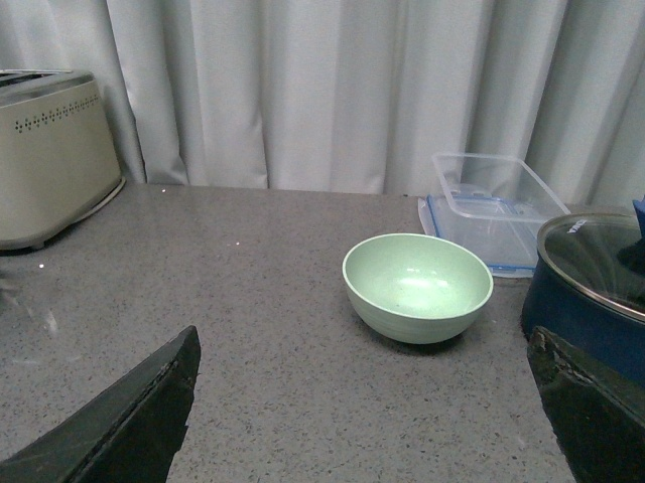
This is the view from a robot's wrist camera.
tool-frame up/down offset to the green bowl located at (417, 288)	7.1 in down
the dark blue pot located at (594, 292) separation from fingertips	10.5 in
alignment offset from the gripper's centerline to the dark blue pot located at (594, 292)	7.4 in to the right and 4.1 in down
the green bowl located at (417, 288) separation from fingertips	13.3 in
